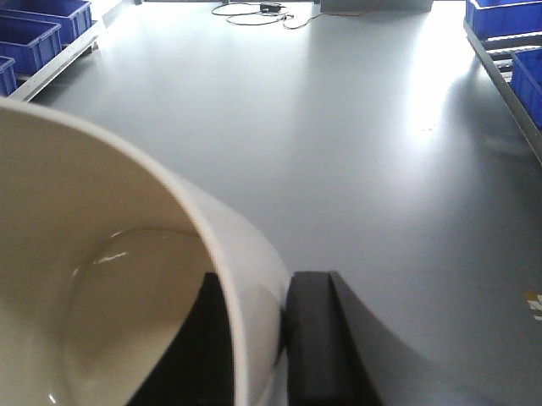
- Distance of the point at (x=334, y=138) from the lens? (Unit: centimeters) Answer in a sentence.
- The point at (x=334, y=138) lies at roughly 196.4 centimeters from the camera.
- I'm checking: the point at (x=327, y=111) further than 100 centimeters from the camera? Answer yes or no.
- yes
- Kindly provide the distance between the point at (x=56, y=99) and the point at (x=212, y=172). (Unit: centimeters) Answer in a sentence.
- Between the point at (x=56, y=99) and the point at (x=212, y=172), the distance is 123.2 centimeters.
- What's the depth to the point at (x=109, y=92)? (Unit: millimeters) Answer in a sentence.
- In camera coordinates, the point at (x=109, y=92) has a depth of 2452 millimeters.
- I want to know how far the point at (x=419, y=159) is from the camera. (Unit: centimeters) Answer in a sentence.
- From the lens, the point at (x=419, y=159) is about 179.9 centimeters away.
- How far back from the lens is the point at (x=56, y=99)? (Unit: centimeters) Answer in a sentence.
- The point at (x=56, y=99) sits 241.4 centimeters from the camera.
